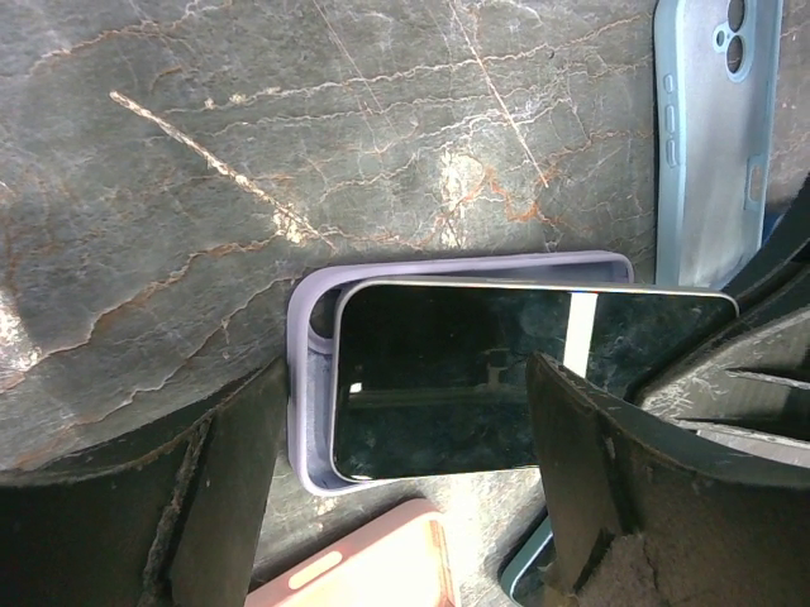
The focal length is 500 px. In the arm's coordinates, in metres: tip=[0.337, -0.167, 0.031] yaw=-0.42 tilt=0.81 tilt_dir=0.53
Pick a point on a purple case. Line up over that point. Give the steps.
Purple case: at (310, 407)
Where the gripper would land: (400, 363)
Error right in the image: about -0.025 m
Error up in the image: about -0.015 m
Image right, in the arm's axes = (cos(yaw), sin(yaw)) = (cos(-0.42), sin(-0.42)) = (0.913, -0.408)
Image up, in the arm's axes = (-sin(yaw), cos(yaw)) = (0.408, 0.913)
Move = error right * image right + error up * image up = -0.025 * (0.913, -0.408) + (-0.015) * (0.408, 0.913) = (-0.029, -0.003) m
Target = tip + move = (0.337, -0.167) + (-0.029, -0.003) = (0.308, -0.170) m
Distance to move = sqrt((-0.029)^2 + (-0.003)^2) = 0.029 m
Lined up already (within 0.02 m)? 0.029 >= 0.02, so no
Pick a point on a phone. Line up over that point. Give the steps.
Phone: at (434, 350)
Where the gripper would land: (400, 363)
Error right in the image: about 0.010 m
Error up in the image: about 0.004 m
Image right, in the arm's axes = (cos(yaw), sin(yaw)) = (cos(-0.42), sin(-0.42)) = (0.913, -0.408)
Image up, in the arm's axes = (-sin(yaw), cos(yaw)) = (0.408, 0.913)
Move = error right * image right + error up * image up = 0.010 * (0.913, -0.408) + 0.004 * (0.408, 0.913) = (0.011, 0.000) m
Target = tip + move = (0.337, -0.167) + (0.011, 0.000) = (0.348, -0.167) m
Distance to move = sqrt(0.011^2 + 0.000^2) = 0.011 m
Lined up already (within 0.02 m)? 0.011 < 0.02, so yes
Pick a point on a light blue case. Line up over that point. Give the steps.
Light blue case: at (715, 113)
Where the gripper would land: (400, 363)
Error right in the image: about 0.177 m
Error up in the image: about 0.084 m
Image right, in the arm's axes = (cos(yaw), sin(yaw)) = (cos(-0.42), sin(-0.42)) = (0.913, -0.408)
Image up, in the arm's axes = (-sin(yaw), cos(yaw)) = (0.408, 0.913)
Move = error right * image right + error up * image up = 0.177 * (0.913, -0.408) + 0.084 * (0.408, 0.913) = (0.196, 0.004) m
Target = tip + move = (0.337, -0.167) + (0.196, 0.004) = (0.533, -0.163) m
Distance to move = sqrt(0.196^2 + 0.004^2) = 0.196 m
Lined up already (within 0.02 m)? 0.196 >= 0.02, so no
